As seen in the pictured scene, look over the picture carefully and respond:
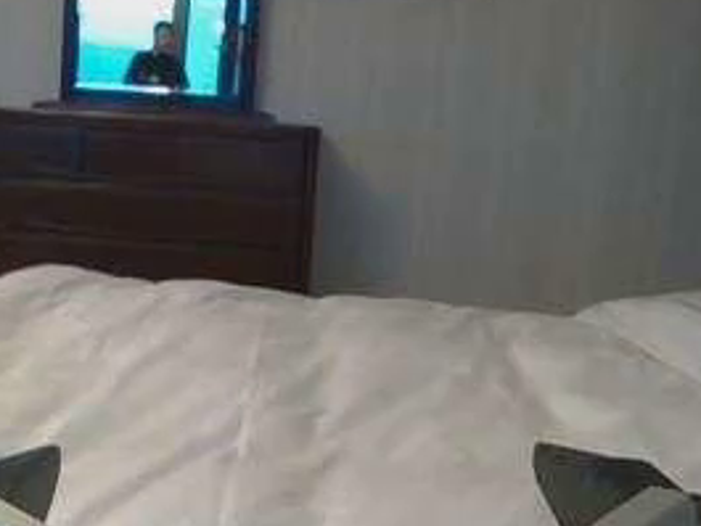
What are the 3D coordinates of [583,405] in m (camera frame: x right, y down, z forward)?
(0.268, 0.166, 1.263)

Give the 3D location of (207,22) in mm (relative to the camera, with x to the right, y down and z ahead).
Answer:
(-498, -835, 3563)

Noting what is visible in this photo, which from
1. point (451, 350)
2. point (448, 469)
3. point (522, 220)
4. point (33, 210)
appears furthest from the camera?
point (522, 220)

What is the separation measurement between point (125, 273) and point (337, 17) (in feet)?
3.840

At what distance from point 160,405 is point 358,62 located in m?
2.684

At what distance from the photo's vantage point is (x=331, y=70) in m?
3.641

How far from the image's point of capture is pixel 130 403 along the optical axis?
1.112m

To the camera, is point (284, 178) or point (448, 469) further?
point (284, 178)

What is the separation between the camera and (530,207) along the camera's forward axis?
3760 millimetres

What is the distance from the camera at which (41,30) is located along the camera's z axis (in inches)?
139.41

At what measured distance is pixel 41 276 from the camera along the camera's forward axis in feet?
5.541

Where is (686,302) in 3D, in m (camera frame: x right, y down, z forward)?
(0.533, 0.062, 1.742)

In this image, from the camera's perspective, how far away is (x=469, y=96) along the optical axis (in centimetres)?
368.7

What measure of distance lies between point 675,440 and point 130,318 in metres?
0.758

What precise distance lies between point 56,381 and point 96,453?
24.1cm

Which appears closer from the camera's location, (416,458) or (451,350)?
(416,458)

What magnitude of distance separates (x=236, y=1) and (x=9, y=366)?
8.309 ft

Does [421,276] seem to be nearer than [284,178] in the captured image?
No

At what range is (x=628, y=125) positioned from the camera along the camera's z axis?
3.739 m

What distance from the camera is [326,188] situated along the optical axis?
3.704 m

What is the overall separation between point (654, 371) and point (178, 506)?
0.800 metres

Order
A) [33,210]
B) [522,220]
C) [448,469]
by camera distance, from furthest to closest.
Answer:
1. [522,220]
2. [33,210]
3. [448,469]

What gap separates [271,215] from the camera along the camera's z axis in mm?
3230
